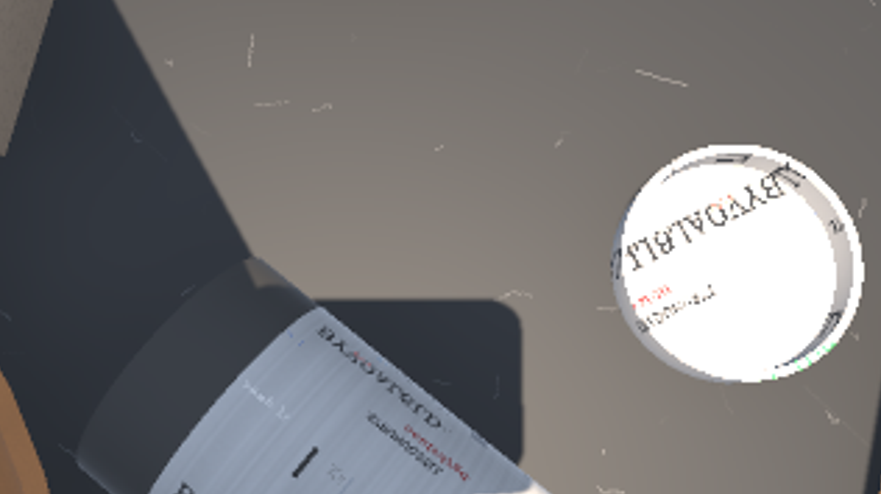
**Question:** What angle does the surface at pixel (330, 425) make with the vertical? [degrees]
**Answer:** Roughly 69 deg

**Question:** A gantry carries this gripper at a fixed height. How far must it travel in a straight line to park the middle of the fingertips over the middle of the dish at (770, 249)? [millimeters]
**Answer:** Roughly 94 millimeters

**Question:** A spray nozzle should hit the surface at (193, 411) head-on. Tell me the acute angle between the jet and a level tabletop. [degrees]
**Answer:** Roughly 83 deg

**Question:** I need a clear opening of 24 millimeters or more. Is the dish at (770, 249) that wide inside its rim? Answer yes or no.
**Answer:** Yes

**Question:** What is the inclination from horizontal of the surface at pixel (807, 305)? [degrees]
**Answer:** Roughly 0 deg

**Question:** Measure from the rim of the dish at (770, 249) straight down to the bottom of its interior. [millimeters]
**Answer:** Roughly 7 millimeters

